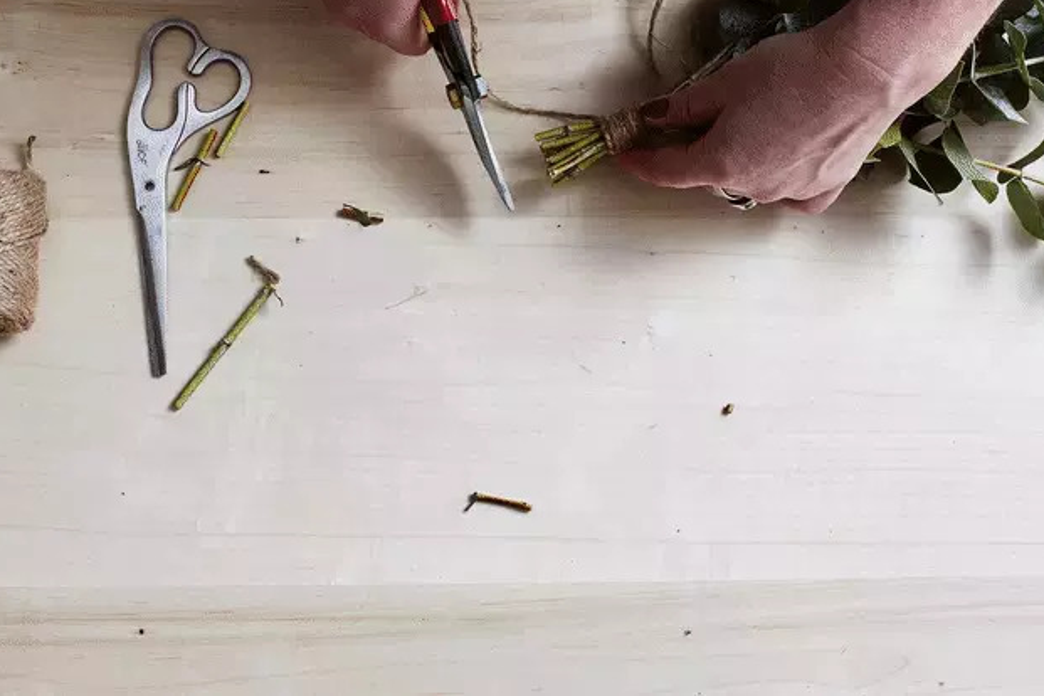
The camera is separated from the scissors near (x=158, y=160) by 98.2 cm.
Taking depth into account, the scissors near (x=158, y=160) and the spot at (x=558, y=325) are 25.3 cm apart.
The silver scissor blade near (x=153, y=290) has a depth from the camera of 97.3 cm.
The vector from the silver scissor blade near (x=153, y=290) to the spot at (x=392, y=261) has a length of 13.9 cm.
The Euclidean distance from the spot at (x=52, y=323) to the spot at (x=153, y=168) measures 10.7 cm.
